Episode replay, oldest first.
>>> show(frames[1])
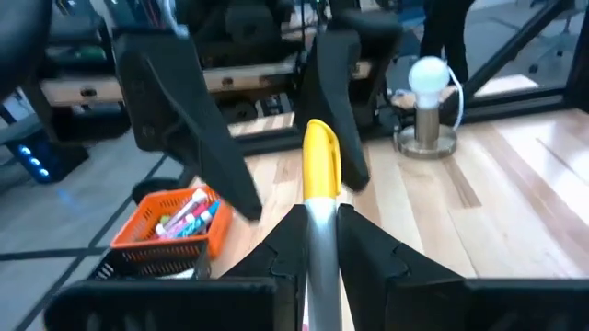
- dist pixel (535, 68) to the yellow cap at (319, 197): 3.072 m
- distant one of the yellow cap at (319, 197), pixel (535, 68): pixel (535, 68)
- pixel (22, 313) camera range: 1.563 m
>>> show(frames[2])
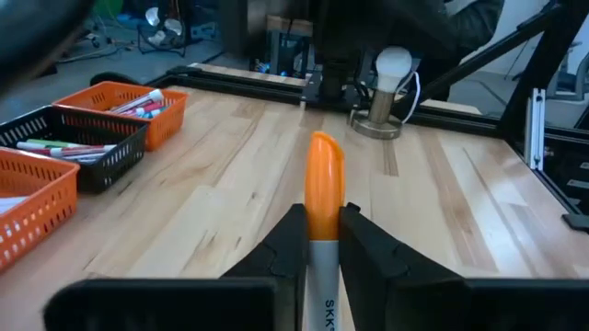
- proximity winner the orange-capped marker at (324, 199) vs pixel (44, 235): the orange-capped marker at (324, 199)
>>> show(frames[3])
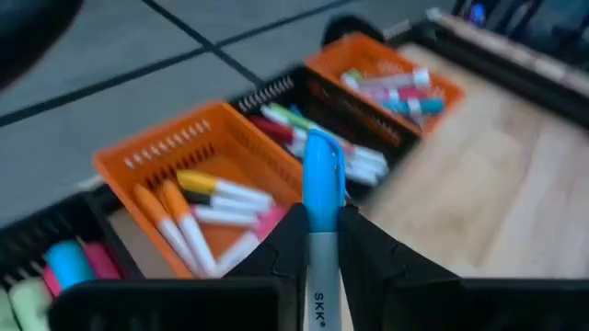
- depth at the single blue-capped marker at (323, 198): 0.102 m
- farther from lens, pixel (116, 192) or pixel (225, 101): pixel (225, 101)
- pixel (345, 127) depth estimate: 0.323 m
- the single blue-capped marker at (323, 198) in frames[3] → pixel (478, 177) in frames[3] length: 0.294 m
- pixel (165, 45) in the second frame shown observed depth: 3.829 m
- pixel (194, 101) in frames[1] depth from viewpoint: 0.114 m
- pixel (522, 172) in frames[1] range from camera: 0.419 m
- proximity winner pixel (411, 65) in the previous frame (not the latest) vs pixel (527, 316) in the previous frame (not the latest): pixel (527, 316) in the previous frame (not the latest)
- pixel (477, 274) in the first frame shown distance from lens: 0.314 m
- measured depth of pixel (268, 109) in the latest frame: 0.308 m
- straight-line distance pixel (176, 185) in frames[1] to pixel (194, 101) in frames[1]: 0.480 m
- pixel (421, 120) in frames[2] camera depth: 0.610 m
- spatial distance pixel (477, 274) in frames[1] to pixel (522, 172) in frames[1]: 0.198 m
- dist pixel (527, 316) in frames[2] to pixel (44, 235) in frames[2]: 0.371 m
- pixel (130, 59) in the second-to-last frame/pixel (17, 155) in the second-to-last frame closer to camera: pixel (17, 155) in the second-to-last frame
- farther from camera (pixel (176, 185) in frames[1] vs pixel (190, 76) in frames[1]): pixel (176, 185) in frames[1]
